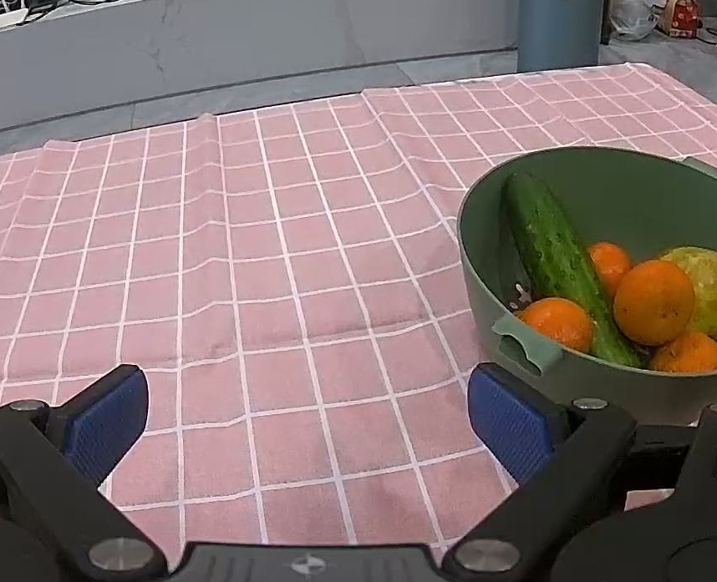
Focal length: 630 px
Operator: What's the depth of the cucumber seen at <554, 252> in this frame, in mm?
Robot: approx. 335 mm
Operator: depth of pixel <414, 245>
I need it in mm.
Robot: approx. 445 mm
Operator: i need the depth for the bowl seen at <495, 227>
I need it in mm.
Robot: approx. 366 mm
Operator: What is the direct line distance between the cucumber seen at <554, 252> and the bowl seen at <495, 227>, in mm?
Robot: approx. 44 mm
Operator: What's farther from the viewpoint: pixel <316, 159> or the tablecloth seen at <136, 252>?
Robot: pixel <316, 159>
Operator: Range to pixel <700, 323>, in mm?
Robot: approx. 309 mm
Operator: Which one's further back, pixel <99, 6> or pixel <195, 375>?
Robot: pixel <99, 6>
